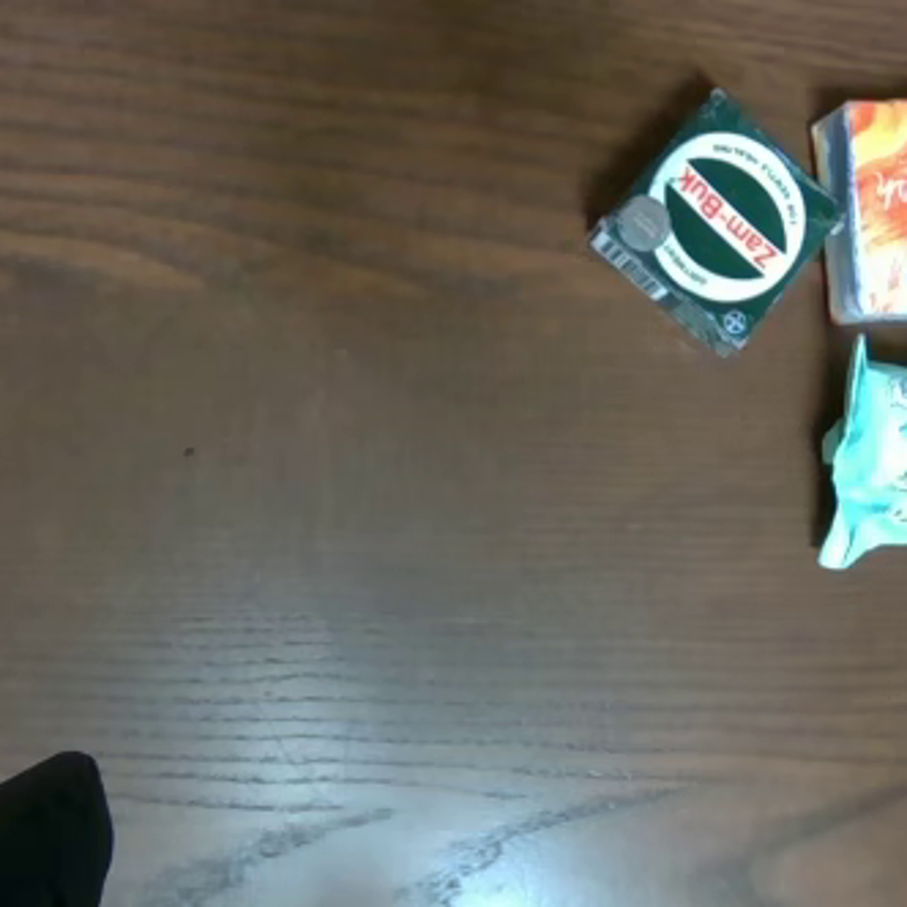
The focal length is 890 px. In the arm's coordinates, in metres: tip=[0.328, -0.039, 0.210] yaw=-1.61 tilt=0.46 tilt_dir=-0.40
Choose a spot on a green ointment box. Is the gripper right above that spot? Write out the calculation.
Green ointment box: at (719, 228)
Going straight down, the gripper lands at: (414, 573)
Error right in the image ≈ 0.097 m
Error up in the image ≈ 0.118 m
Image right, in the arm's axes = (cos(yaw), sin(yaw)) = (cos(-1.61), sin(-1.61)) = (-0.039, -0.999)
Image up, in the arm's axes = (-sin(yaw), cos(yaw)) = (0.999, -0.039)
Move = error right * image right + error up * image up = 0.097 * (-0.039, -0.999) + 0.118 * (0.999, -0.039) = (0.114, -0.102) m
Target = tip + move = (0.328, -0.039) + (0.114, -0.102) = (0.442, -0.141) m
Distance to move = sqrt(0.114^2 + (-0.102)^2) = 0.153 m
Lined up (within 0.02 m)? 0.153 >= 0.02, so no
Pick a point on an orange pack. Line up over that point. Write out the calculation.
Orange pack: at (894, 148)
Going straight down, the gripper lands at: (414, 573)
Error right in the image ≈ 0.156 m
Error up in the image ≈ 0.147 m
Image right, in the arm's axes = (cos(yaw), sin(yaw)) = (cos(-1.61), sin(-1.61)) = (-0.039, -0.999)
Image up, in the arm's axes = (-sin(yaw), cos(yaw)) = (0.999, -0.039)
Move = error right * image right + error up * image up = 0.156 * (-0.039, -0.999) + 0.147 * (0.999, -0.039) = (0.141, -0.162) m
Target = tip + move = (0.328, -0.039) + (0.141, -0.162) = (0.469, -0.201) m
Distance to move = sqrt(0.141^2 + (-0.162)^2) = 0.215 m
Lined up already (within 0.02 m)? 0.215 >= 0.02, so no
